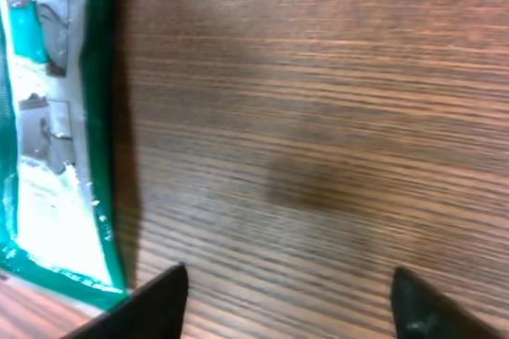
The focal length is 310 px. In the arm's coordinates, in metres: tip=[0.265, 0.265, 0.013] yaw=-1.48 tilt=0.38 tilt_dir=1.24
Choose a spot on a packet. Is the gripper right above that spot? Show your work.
Packet: pixel (52, 236)
Where the gripper would land: (311, 243)
Error right in the picture ≈ -0.134 m
Error up in the picture ≈ -0.017 m (measured in the arm's xy plane; from this camera angle, the point appears above the landing spot)
Picture right, in the arm's axes = (cos(yaw), sin(yaw)) = (cos(-1.48), sin(-1.48)) = (0.091, -0.996)
Picture up, in the arm's axes = (-sin(yaw), cos(yaw)) = (0.996, 0.091)
Move = error right × picture right + error up × picture up = -0.134 × (0.091, -0.996) + (-0.017) × (0.996, 0.091) = (-0.029, 0.132) m
Target = tip + move = (0.265, 0.265) + (-0.029, 0.132) = (0.236, 0.397) m
Length of the move = √((-0.029)² + 0.132²) = 0.135 m
Lined up (within 0.02 m)? 0.135 ≥ 0.02, so no
